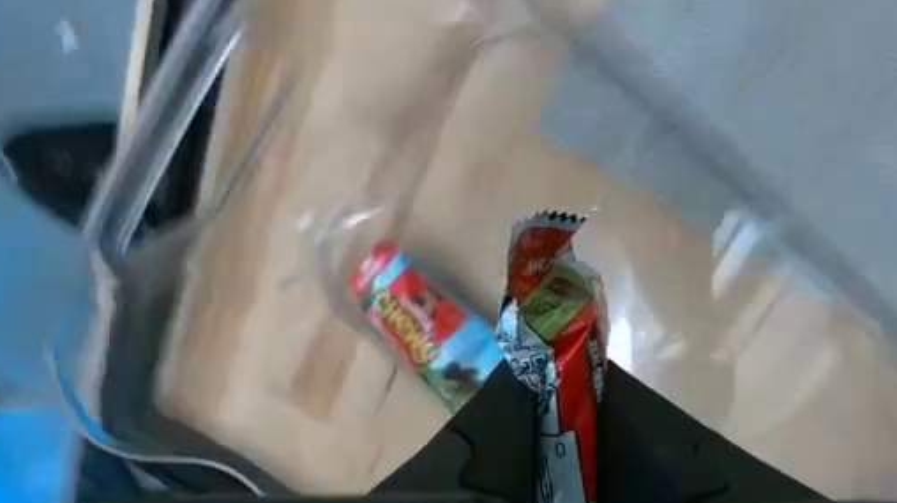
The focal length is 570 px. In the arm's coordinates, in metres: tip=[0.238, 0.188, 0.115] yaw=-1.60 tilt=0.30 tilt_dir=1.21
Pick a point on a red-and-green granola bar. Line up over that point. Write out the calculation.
Red-and-green granola bar: at (557, 343)
Spot straight below the gripper: (569, 387)
Gap right in the image ≈ 0.003 m
Gap up in the image ≈ 0.017 m
Image right, in the arm's axes = (cos(yaw), sin(yaw)) = (cos(-1.60), sin(-1.60)) = (-0.029, -1.000)
Image up, in the arm's axes = (-sin(yaw), cos(yaw)) = (1.000, -0.029)
Move = gap right × image right + gap up × image up = 0.003 × (-0.029, -1.000) + 0.017 × (1.000, -0.029) = (0.017, -0.003) m
New position = tip + move = (0.238, 0.188) + (0.017, -0.003) = (0.255, 0.185) m
Distance to move = √(0.017² + (-0.003)²) = 0.017 m
Lined up before moving (within 0.02 m)? 0.017 < 0.02, so yes
